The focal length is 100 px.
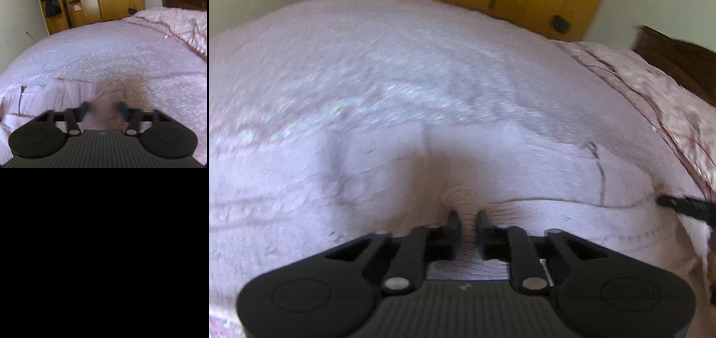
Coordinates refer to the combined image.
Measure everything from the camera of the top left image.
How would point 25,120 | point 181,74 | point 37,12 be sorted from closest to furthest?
point 25,120 → point 181,74 → point 37,12

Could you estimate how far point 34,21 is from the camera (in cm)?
191.8

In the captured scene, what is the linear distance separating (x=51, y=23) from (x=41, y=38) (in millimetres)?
674

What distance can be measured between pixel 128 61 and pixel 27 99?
314 millimetres

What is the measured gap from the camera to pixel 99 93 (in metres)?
0.18

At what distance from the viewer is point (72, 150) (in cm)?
4.0

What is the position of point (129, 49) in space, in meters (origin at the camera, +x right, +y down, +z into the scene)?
(0.093, -0.119, 0.329)

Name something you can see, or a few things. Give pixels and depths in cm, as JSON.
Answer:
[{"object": "bedspread", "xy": [103, 45], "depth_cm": 39.3}]

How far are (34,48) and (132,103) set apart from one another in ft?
3.30

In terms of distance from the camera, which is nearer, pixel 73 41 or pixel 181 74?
pixel 181 74

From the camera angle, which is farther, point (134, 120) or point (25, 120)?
point (25, 120)

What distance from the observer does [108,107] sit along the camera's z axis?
15.9cm

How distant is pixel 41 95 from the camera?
207mm

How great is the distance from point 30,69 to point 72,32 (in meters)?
0.65

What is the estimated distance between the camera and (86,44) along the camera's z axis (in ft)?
1.44

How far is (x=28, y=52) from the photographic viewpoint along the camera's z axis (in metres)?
0.69

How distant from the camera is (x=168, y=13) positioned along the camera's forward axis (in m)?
0.54

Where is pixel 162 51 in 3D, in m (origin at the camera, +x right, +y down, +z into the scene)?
(0.215, -0.113, 0.297)
